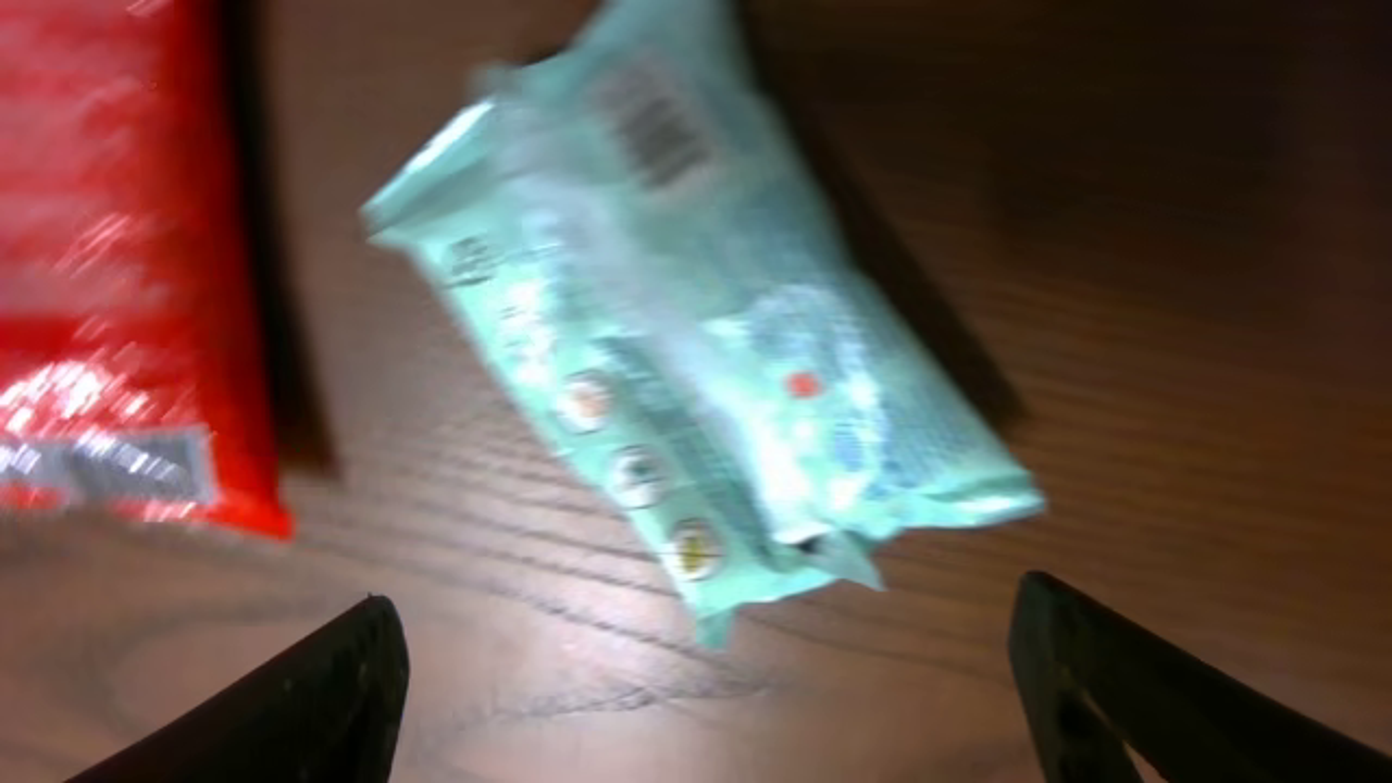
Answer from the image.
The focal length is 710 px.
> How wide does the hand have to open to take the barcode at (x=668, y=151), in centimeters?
1.3cm
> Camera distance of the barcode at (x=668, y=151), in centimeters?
12.7cm
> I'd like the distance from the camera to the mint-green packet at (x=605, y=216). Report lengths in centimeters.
13.2cm
